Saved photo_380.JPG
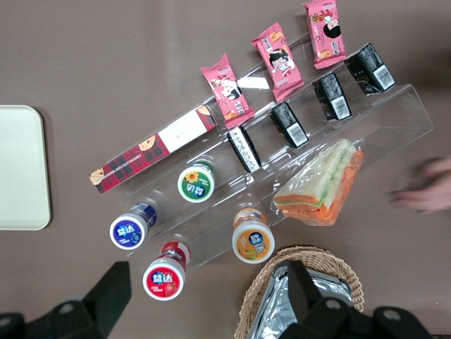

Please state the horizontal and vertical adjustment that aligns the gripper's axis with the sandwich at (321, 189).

12.0 cm to the right / 0.8 cm up

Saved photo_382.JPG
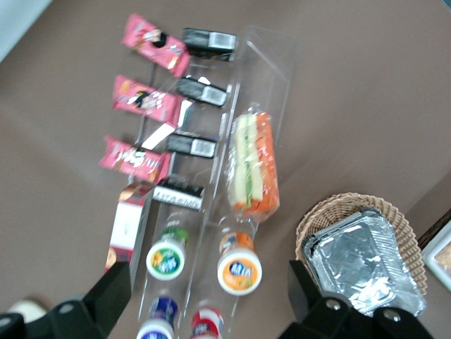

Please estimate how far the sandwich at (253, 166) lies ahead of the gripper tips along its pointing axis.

17.5 cm

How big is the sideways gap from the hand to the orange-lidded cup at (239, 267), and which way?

2.3 cm to the right

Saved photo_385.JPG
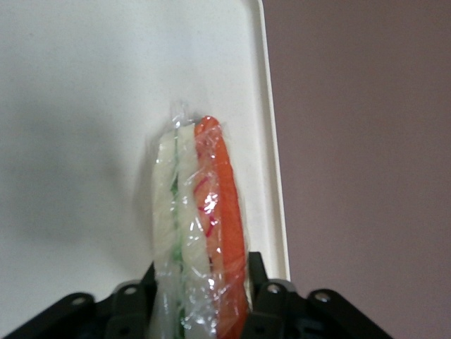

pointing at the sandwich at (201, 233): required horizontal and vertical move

0.4 cm to the left / 2.4 cm up

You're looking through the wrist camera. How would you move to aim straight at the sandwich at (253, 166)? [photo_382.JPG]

3.9 cm to the right / 3.5 cm up

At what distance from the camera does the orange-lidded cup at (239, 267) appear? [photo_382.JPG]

32.8 cm

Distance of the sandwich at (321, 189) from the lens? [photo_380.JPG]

32.5 cm

